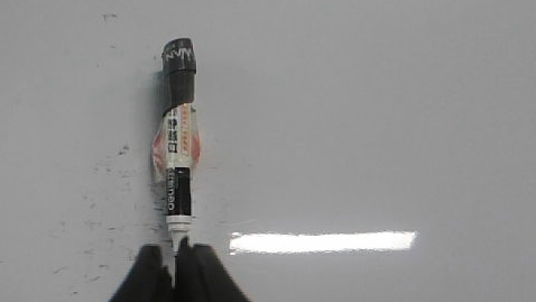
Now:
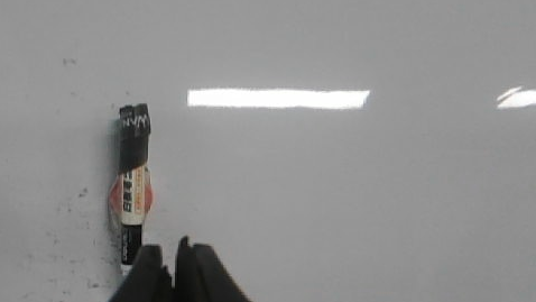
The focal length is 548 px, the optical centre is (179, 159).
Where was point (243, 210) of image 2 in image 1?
[306, 164]
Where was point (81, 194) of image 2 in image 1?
[121, 152]
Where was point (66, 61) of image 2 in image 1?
[106, 16]
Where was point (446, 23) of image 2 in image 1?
out of view
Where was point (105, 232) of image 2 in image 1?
[149, 194]
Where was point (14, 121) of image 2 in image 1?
[50, 78]
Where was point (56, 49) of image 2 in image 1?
[96, 6]
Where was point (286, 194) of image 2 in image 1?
[354, 145]
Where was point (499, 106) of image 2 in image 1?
out of view
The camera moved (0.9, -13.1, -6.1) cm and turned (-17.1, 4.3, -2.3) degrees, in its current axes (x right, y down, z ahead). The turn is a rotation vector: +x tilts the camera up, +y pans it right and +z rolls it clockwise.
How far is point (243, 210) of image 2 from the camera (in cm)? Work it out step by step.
Same point in image 1: (306, 164)
Lens distortion: small
Corrected for the turn = (306, 164) rotated by (17.1, -4.3, 2.3) degrees = (270, 2)
Parallax in y = 2 − 210 = -208 px
Pixels from centre = 2 − 159 = -157 px
Depth = (focal length × move down − pixels from centre × move ahead) / parallax = (548 × (-13.1) − (-157) × (-6.1)) / (-208) = (-7178.8 − 957.7) / (-208) = -8136.5 / (-208) = 39.1 cm
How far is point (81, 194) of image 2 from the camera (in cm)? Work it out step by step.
Same point in image 1: (121, 152)
Lens distortion: small
Corrected for the turn = (121, 152) rotated by (17.1, -4.3, 2.3) degrees = (78, -22)
Parallax in y = -22 − 194 = -216 px
Pixels from centre = -22 − 159 = -181 px
Depth = (focal length × move down − pixels from centre × move ahead) / parallax = (548 × (-13.1) − (-181) × (-6.1)) / (-216) = (-7178.8 − 1104.1) / (-216) = -8282.9 / (-216) = 38.3 cm
